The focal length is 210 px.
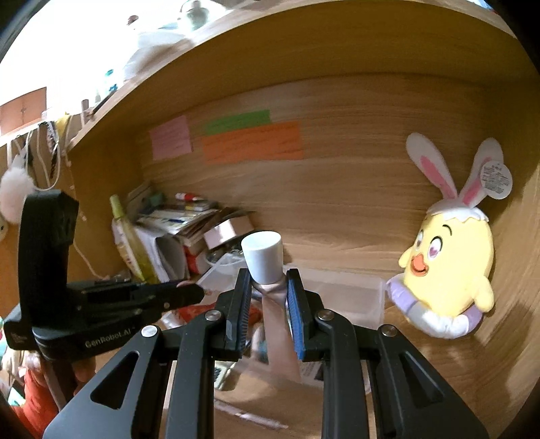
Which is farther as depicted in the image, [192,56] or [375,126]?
[375,126]

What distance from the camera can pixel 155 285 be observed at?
16.6 cm

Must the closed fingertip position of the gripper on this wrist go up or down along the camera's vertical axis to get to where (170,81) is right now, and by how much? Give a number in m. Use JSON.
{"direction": "up", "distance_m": 0.190}

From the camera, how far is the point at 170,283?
0.572 ft

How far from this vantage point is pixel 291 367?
0.096 metres

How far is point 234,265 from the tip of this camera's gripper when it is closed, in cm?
23.7

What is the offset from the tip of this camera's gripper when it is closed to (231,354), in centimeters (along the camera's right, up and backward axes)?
(-1.4, -1.2, 6.4)

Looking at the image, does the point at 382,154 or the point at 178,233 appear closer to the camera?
the point at 382,154

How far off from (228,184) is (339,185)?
219 millimetres

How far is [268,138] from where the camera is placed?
339 mm

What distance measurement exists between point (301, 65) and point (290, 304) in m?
0.250

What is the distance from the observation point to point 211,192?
44.7 centimetres

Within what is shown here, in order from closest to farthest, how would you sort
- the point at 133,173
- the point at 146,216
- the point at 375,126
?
the point at 375,126, the point at 146,216, the point at 133,173

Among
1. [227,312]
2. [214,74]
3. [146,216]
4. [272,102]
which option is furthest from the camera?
[146,216]

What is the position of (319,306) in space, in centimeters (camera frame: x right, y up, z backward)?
(2.4, -3.7, -8.7)

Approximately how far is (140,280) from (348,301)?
1.461ft

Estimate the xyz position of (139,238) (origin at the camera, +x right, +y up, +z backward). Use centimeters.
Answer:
(-26.7, -2.9, -38.0)

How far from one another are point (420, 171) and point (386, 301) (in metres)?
0.219

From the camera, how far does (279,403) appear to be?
18.0cm

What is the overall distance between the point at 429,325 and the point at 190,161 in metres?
0.512

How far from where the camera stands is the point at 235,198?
0.426 m

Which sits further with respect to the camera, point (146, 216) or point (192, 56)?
point (146, 216)

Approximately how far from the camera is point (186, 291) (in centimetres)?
15.9

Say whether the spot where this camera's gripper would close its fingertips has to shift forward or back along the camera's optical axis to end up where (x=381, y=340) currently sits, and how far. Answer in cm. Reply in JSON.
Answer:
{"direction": "back", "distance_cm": 7.0}

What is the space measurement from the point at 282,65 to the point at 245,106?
0.494ft

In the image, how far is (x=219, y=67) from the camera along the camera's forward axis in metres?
0.166

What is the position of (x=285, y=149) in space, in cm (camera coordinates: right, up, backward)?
(3.2, 12.7, -33.6)
